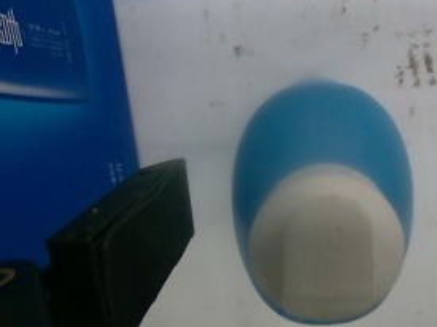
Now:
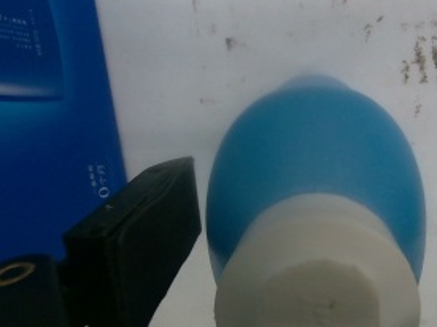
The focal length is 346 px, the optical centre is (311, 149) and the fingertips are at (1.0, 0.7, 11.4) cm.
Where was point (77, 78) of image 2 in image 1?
[99, 83]
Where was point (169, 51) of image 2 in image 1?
[182, 58]
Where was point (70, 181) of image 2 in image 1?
[93, 177]
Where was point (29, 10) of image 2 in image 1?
[61, 22]
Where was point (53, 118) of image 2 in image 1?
[77, 119]
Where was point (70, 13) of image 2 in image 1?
[94, 24]
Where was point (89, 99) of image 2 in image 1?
[109, 102]
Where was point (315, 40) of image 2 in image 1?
[317, 47]
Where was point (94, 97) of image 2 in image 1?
[113, 101]
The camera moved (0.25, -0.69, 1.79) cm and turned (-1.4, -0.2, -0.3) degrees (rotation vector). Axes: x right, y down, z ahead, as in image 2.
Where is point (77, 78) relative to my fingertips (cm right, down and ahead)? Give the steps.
Match in image 1: (99, 83)
Lens distortion: small
Without the rotation = (99, 83) rotated by (1.4, 0.2, 0.3) degrees = (100, 73)
Shift in x = 100 - 77 = 23 px
Pixels from centre = 100 - 311 = -211 px
Depth = (focal length · move right - pixels from centre · move ahead) / shift = (346 · 0.25 - (-211) · 1.79) / 23 = (86.5 - (-377.69)) / 23 = 464.19 / 23 = 20.2 cm
Right of the camera = (x - centre x) · depth / focal length = (77 - 311) · 20.2 / 346 = -13.7 cm
Down from the camera = (y - centre y) · depth / focal length = (78 - 149) · 20.2 / 346 = -4.1 cm
Offset = (right, down, depth) - fingertips = (-13.7, -4.1, 20.2) - (1.0, 0.7, 11.4) = (-14.7, -4.8, 8.8) cm
Between the fingers? no
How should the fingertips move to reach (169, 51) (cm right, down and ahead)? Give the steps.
Match in image 1: (182, 58)
Lens distortion: small
Without the rotation = (182, 58) rotated by (1.4, 0.2, 0.3) degrees = (183, 48)
Shift in x = 183 - 169 = 14 px
Pixels from centre = 183 - 311 = -128 px
Depth = (focal length · move right - pixels from centre · move ahead) / shift = (346 · 0.25 - (-128) · 1.79) / 14 = (86.5 - (-229.12)) / 14 = 315.62 / 14 = 22.5 cm
Right of the camera ≈ -9.4 cm
Down from the camera ≈ -6.5 cm
Offset = (right, down, depth) - fingertips = (-9.4, -6.5, 22.5) - (1.0, 0.7, 11.4) = (-10.4, -7.2, 11.1) cm
Between the fingers? no
